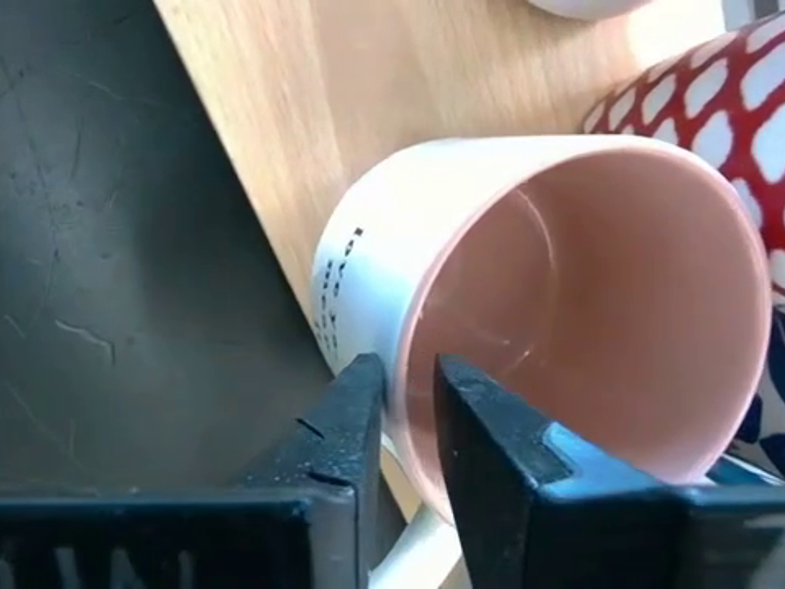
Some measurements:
If the hand keeps moving straight where it points, how far until the fingertips are level with the red-and-white patterned mug near (780, 148)? In inches, please.
0.9 inches.

Does reaching the red-and-white patterned mug near (780, 148) mean moving the hand left or right?
Right.

